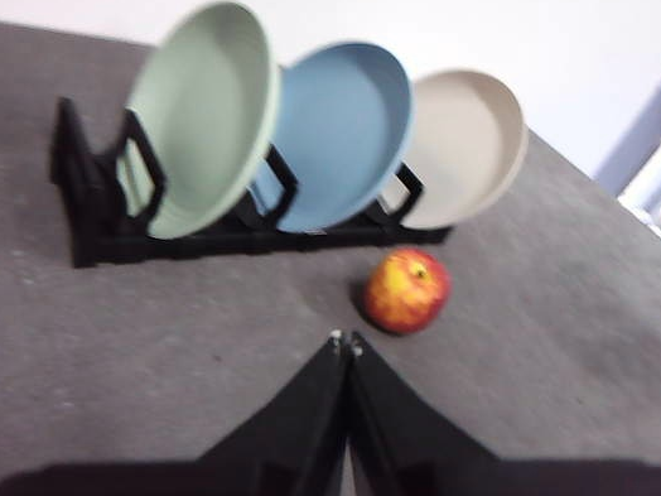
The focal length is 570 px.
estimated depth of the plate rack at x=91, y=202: 0.412 m
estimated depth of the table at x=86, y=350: 0.392 m
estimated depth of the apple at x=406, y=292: 0.473 m
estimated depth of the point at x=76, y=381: 0.371 m
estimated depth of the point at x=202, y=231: 0.493 m
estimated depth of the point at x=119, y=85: 0.670 m
